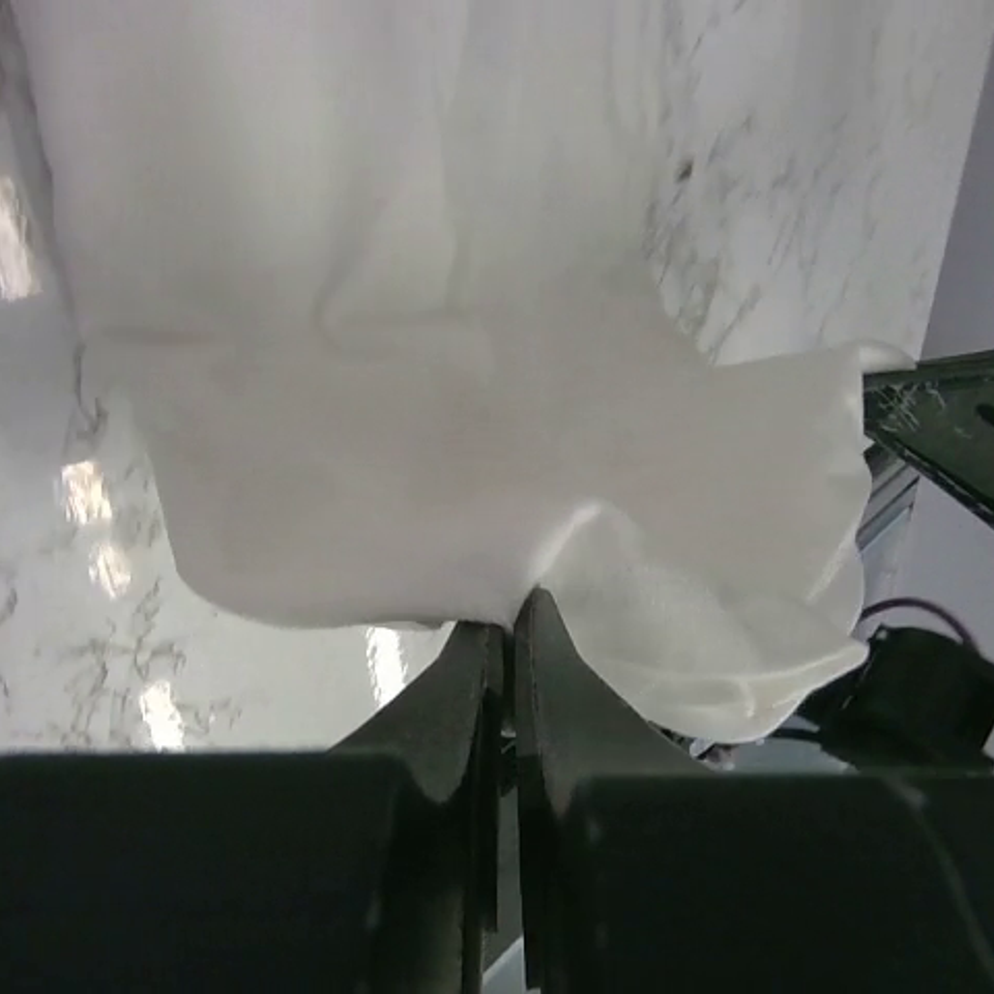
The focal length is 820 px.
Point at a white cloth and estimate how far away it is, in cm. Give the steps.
Pixel: (353, 222)
Edges: (108, 370), (860, 370)
Span in pixels = 860 - 108 = 752 px
Real span ≈ 19.1 cm
Distance from the camera = focal length × real span / span in pixels = 820 × 19.1 / 752 = 20.8 cm
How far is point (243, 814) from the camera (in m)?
0.03
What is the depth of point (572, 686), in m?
0.09
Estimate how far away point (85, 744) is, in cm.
21.7
